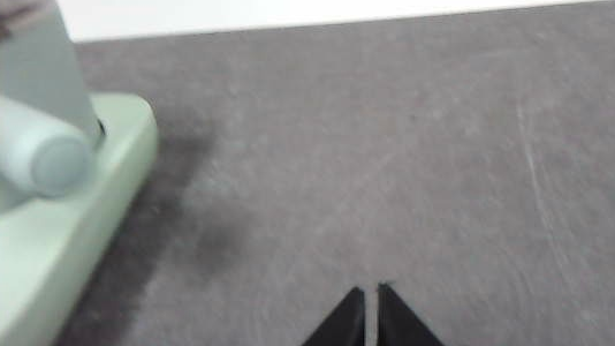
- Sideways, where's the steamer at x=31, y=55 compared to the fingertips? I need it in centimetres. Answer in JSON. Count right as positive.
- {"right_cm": -17.1}
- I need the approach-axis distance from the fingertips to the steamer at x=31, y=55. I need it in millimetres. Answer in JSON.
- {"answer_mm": 164}
